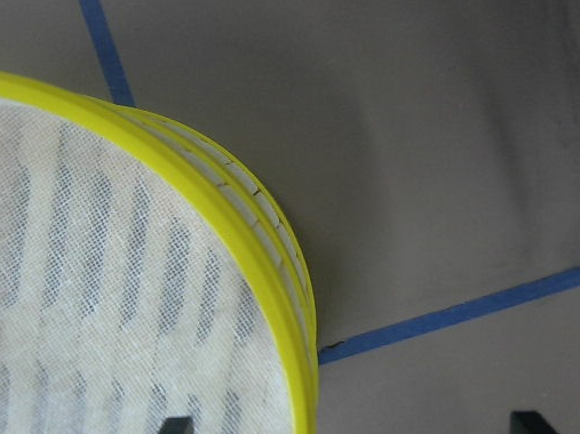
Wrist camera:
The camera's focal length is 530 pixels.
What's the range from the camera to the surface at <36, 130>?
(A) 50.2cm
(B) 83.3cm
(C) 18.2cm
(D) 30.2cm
(C) 18.2cm

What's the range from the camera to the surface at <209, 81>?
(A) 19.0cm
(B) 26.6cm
(B) 26.6cm

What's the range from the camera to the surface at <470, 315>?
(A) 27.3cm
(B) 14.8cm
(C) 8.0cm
(A) 27.3cm

